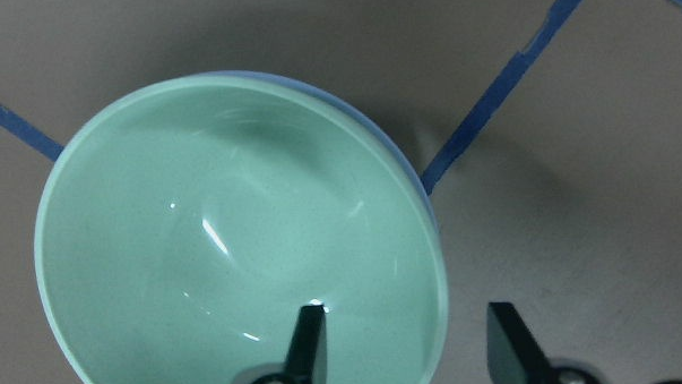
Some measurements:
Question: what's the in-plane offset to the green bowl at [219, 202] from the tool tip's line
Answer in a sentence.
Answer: The planar move that aligns the end effector with the green bowl is 8.3 centimetres to the left and 1.9 centimetres up.

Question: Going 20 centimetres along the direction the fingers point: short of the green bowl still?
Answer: no

